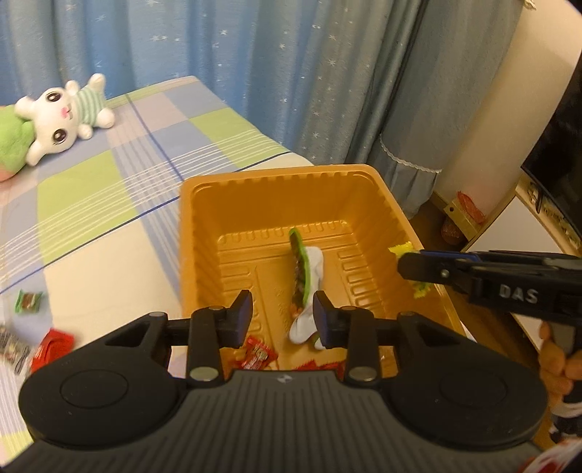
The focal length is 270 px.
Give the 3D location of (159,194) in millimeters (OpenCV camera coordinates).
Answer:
(-160, -47, 322)

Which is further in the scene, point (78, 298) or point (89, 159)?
point (89, 159)

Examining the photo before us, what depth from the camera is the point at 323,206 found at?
308mm

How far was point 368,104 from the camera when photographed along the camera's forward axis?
111.9 centimetres

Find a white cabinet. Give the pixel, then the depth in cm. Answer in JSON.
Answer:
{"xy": [509, 233], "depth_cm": 90.5}

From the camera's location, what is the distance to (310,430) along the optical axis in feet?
0.141

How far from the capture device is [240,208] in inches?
11.03

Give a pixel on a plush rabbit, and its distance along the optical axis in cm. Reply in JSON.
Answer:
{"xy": [66, 116], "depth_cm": 32.0}

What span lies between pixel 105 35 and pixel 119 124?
313mm

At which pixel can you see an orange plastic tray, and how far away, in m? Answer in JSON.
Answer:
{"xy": [204, 226], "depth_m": 0.255}

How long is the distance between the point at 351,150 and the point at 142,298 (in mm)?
1334

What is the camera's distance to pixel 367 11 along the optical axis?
757mm

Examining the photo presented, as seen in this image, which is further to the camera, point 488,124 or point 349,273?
point 488,124

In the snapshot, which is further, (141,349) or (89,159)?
(89,159)

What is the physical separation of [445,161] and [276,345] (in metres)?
1.259

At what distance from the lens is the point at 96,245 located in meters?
0.264

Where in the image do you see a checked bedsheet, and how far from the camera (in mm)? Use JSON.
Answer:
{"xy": [109, 182], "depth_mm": 323}

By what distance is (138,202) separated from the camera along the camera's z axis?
1.012 feet

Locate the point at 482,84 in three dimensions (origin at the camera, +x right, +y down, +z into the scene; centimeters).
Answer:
(80.5, -59.1, 76.1)

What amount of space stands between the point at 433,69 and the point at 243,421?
1.139 metres

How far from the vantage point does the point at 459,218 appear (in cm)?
117.4
